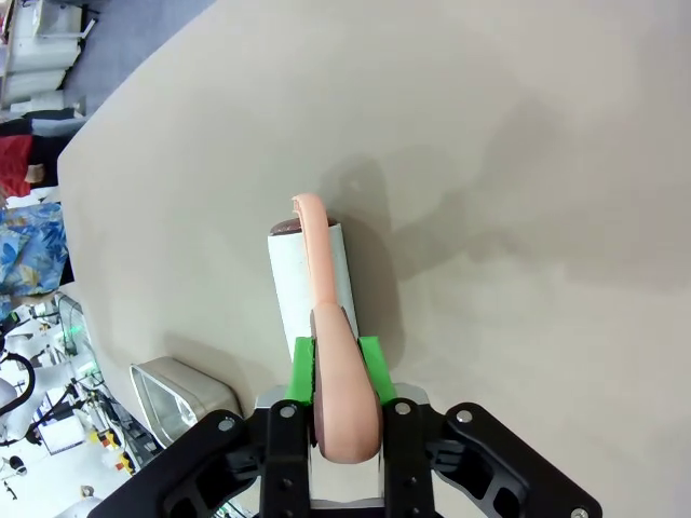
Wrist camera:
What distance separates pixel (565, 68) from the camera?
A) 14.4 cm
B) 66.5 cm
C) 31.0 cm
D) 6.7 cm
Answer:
A
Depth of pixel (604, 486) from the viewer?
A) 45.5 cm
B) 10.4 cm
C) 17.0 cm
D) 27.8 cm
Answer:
C
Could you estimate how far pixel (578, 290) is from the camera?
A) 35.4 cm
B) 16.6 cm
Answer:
B
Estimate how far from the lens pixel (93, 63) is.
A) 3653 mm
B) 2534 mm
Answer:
B
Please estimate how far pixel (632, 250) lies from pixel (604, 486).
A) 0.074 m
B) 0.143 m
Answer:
B
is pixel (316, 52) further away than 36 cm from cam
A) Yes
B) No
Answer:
B
